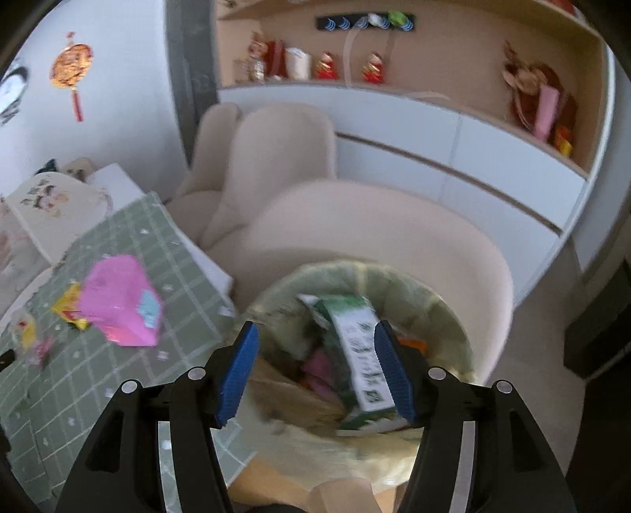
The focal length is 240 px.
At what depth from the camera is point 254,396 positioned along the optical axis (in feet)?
0.476

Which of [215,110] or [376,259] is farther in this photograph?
[215,110]

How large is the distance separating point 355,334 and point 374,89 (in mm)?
742

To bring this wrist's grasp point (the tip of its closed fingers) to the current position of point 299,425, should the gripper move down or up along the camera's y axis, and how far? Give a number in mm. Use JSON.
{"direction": "down", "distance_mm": 65}

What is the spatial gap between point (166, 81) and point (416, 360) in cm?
236.5

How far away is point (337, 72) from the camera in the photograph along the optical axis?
868mm

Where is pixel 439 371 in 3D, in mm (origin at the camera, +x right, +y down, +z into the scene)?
(45, 38, 74)

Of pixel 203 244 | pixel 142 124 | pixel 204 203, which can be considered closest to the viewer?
pixel 203 244

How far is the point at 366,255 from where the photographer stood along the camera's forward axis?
27.5cm

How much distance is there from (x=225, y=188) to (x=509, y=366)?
5.153 ft

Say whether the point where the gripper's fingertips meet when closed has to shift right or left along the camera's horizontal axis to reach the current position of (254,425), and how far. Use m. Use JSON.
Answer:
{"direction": "left", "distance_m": 0.043}

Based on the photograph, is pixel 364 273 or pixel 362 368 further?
pixel 364 273

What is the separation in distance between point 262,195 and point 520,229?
0.892 m

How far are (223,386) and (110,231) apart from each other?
563 millimetres

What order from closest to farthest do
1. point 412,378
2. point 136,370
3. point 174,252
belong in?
point 412,378
point 136,370
point 174,252

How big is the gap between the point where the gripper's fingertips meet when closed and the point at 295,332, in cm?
11.7

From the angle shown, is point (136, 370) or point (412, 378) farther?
point (136, 370)

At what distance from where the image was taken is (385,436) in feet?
0.407

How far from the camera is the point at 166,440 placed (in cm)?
16.8

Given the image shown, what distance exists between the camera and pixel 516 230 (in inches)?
21.32

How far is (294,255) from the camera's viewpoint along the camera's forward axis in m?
0.296

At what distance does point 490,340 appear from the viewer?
0.222 meters

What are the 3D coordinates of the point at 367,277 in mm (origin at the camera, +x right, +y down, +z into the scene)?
(58, 14, 269)

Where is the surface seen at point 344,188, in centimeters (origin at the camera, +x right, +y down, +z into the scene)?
(3.3, -8.8, 27.1)

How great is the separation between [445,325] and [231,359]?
0.215 m

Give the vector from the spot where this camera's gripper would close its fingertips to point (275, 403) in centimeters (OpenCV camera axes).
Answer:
(-2.8, 5.5, 1.3)

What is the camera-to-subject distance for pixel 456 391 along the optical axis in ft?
0.205
